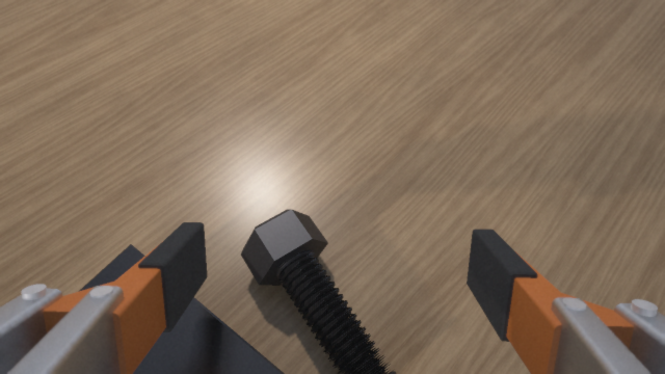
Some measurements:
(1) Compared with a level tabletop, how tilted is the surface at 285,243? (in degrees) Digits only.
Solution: 0
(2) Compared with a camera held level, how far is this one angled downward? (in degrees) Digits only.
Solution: 58
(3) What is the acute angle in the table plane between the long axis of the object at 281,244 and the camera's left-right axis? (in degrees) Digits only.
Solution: 56
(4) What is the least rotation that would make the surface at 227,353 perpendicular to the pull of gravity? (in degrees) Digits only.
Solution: 0
